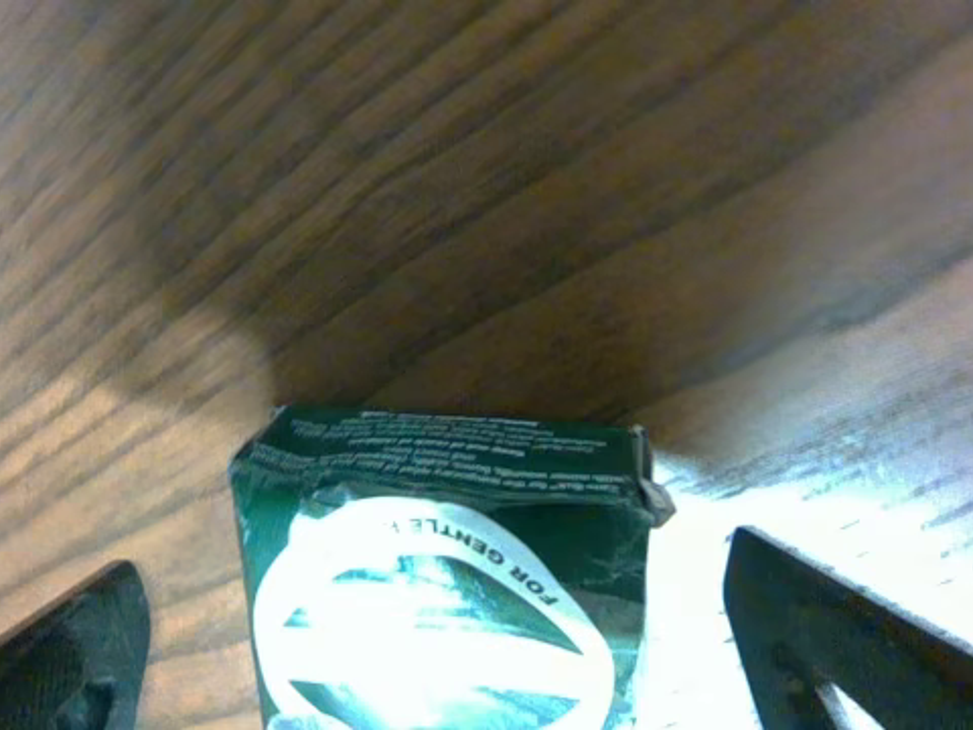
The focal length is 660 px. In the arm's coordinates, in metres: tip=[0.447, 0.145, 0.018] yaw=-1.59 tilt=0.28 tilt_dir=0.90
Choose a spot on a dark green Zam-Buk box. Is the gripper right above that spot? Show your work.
Dark green Zam-Buk box: at (446, 530)
Going straight down, the gripper lands at: (414, 603)
Offset right in the picture ≈ 0.006 m
Offset up in the picture ≈ 0.016 m
Picture right, in the arm's axes = (cos(yaw), sin(yaw)) = (cos(-1.59), sin(-1.59)) = (-0.019, -1.000)
Picture up, in the arm's axes = (-sin(yaw), cos(yaw)) = (1.000, -0.019)
Move = offset right × picture right + offset up × picture up = 0.006 × (-0.019, -1.000) + 0.016 × (1.000, -0.019) = (0.016, -0.006) m
New position = tip + move = (0.447, 0.145) + (0.016, -0.006) = (0.463, 0.139) m
Length of the move = √(0.016² + (-0.006)²) = 0.017 m
Lined up (within 0.02 m)? 0.017 < 0.02, so yes
